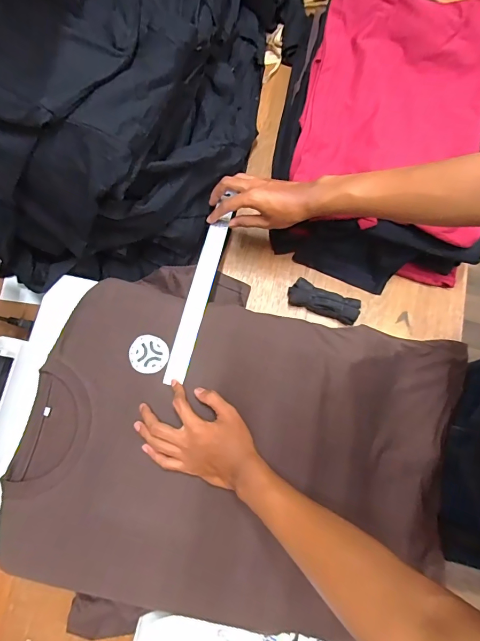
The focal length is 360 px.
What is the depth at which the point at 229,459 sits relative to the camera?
0.473 metres

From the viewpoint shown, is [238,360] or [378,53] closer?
[238,360]

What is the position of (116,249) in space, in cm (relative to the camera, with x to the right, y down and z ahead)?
(-19.8, -11.4, 58.1)

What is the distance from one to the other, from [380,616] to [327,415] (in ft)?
0.862

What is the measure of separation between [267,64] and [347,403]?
704 millimetres

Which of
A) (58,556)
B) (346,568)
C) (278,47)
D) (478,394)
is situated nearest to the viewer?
(346,568)

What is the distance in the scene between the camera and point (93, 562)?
0.484m

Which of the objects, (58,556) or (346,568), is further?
(58,556)

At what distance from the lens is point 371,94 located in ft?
2.214

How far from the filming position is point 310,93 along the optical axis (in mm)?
637

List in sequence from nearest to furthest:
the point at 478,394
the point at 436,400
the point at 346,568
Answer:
the point at 346,568, the point at 478,394, the point at 436,400

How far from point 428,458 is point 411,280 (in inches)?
12.35

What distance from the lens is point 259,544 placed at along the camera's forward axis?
0.501 meters

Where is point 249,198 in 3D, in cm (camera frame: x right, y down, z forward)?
(1.4, -17.6, 52.1)

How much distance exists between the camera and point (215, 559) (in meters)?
0.493

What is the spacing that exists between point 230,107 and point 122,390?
1.697ft

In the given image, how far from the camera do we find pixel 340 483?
51.8cm

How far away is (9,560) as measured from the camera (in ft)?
1.574

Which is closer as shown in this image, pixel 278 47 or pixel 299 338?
pixel 299 338

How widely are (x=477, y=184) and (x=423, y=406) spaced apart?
379 millimetres

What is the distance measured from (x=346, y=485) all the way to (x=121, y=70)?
23.91 inches

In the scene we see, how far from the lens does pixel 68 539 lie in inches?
19.17

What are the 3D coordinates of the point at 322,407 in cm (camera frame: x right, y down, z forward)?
(12.3, 13.0, 53.8)
